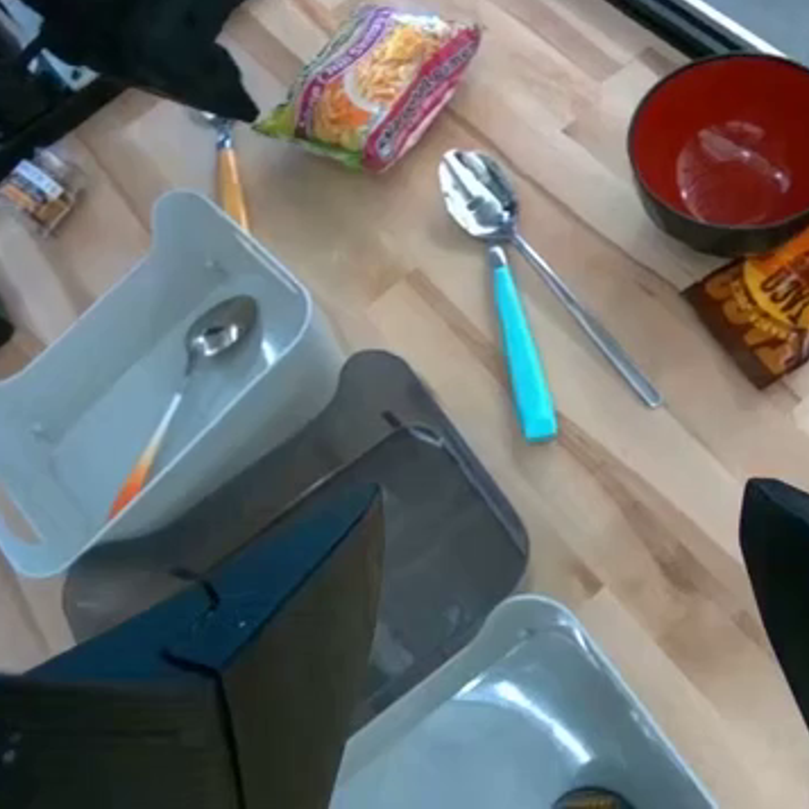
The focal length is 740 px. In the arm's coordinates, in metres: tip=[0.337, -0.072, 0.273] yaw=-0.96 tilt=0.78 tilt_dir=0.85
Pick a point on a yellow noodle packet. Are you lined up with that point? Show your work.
Yellow noodle packet: pixel (372, 87)
Spot straight below the gripper: (659, 646)
Gap right in the picture ≈ -0.146 m
Gap up in the picture ≈ 0.323 m
Picture right, in the arm's axes = (cos(yaw), sin(yaw)) = (cos(-0.96), sin(-0.96)) = (0.574, -0.819)
Picture up, in the arm's axes = (-sin(yaw), cos(yaw)) = (0.819, 0.574)
Move = gap right * picture right + gap up * picture up = -0.146 * (0.574, -0.819) + 0.323 * (0.819, 0.574) = (0.181, 0.305) m
New position = tip + move = (0.337, -0.072) + (0.181, 0.305) = (0.518, 0.233) m
Distance to move = sqrt(0.181^2 + 0.305^2) = 0.355 m
Lined up (within 0.02 m)? 0.355 >= 0.02, so no
